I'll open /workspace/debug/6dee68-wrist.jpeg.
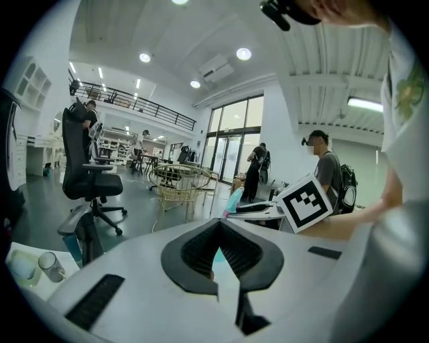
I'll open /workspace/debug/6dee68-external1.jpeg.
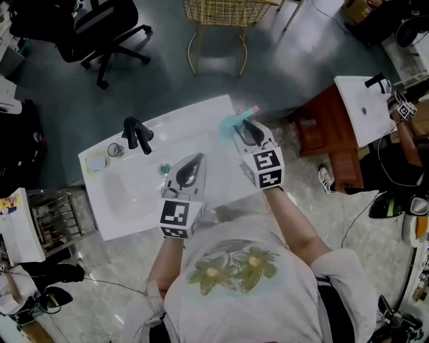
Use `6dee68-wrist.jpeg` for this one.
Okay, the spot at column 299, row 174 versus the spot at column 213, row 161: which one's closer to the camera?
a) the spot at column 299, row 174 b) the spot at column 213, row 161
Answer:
a
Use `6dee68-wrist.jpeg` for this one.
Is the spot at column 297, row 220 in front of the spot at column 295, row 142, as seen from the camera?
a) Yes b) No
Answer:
a
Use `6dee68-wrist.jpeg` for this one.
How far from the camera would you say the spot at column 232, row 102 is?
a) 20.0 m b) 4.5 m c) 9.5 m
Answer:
b
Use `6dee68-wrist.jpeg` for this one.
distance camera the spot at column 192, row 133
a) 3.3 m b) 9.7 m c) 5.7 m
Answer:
c
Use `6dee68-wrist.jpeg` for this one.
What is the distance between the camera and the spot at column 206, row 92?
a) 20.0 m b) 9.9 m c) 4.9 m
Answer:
c
